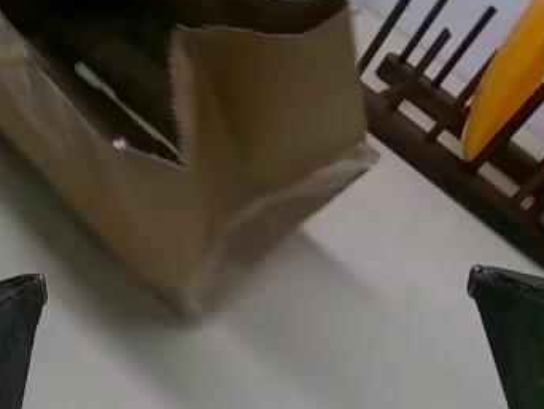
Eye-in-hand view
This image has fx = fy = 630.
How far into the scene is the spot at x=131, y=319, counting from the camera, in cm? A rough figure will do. 26 cm.
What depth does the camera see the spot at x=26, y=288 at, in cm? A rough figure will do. 9 cm.
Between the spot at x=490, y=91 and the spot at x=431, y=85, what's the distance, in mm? 144 mm.
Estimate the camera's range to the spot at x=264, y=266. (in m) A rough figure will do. 0.32 m.
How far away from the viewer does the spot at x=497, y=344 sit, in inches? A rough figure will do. 4 in.
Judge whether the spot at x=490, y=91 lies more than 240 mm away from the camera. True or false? True.
